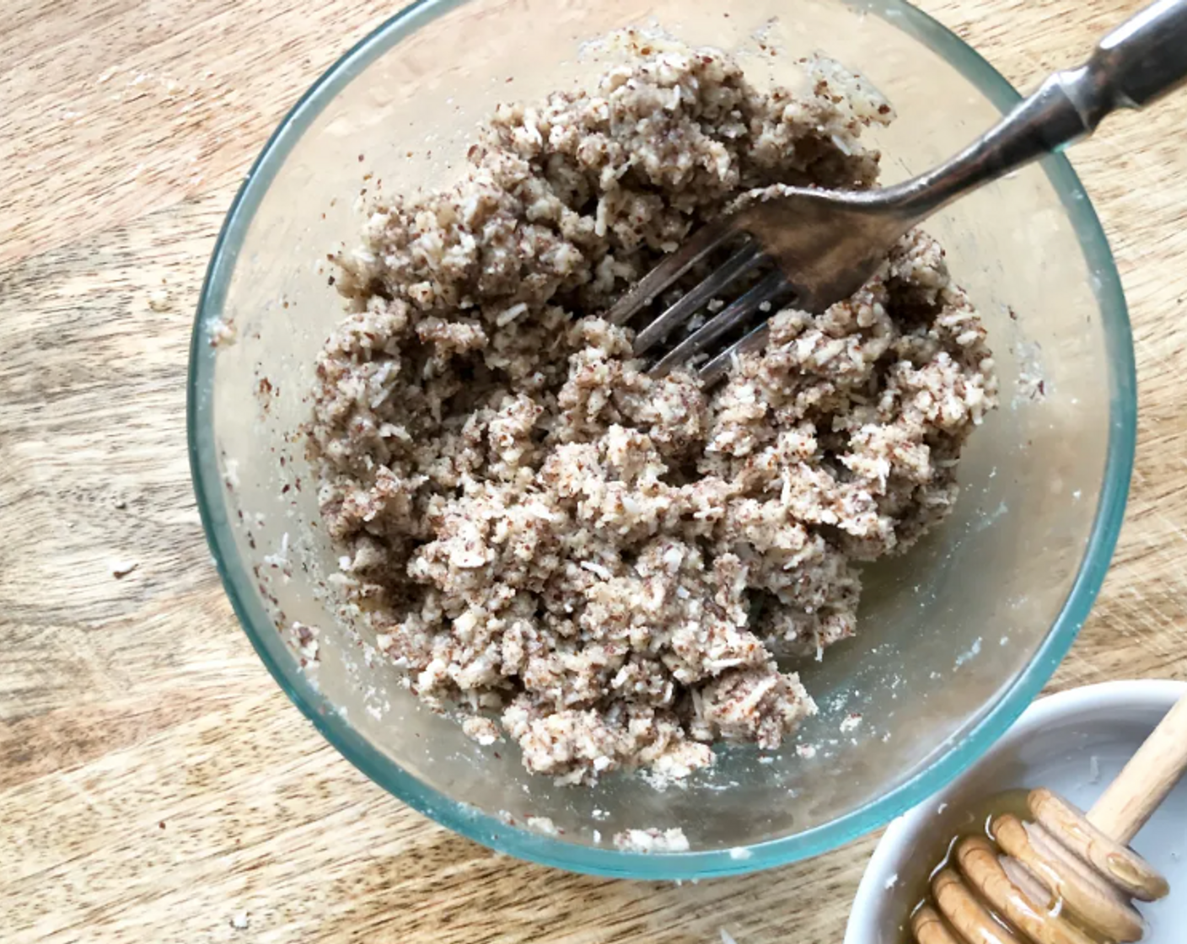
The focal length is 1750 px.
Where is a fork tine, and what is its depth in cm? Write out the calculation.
Position in the image: (724, 322)
Edges: (653, 373), (783, 278)
Apparent size = sqrt((783 - 653)^2 + (373 - 278)^2) = 161 px
True size: about 2.9 cm
Distance from the camera = focal length * true size / apparent size = 1750 * 2.9 / 161 = 31.5 cm
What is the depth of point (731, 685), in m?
0.301
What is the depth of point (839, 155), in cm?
31.2
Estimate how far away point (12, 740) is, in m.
0.349
